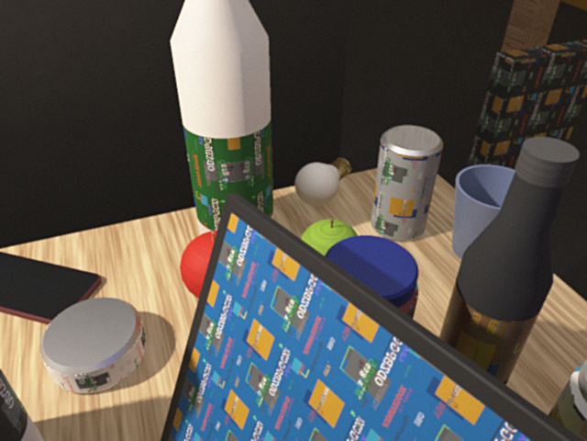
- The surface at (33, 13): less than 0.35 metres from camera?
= no
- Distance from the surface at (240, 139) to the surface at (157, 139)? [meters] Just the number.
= 0.451
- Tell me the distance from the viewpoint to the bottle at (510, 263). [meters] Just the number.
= 0.306
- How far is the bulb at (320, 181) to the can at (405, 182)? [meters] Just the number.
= 0.114
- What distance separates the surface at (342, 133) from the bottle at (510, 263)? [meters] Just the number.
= 1.991
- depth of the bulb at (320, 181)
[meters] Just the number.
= 0.590
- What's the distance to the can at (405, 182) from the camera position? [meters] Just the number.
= 0.516
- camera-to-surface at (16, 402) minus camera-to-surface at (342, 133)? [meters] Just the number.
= -1.914
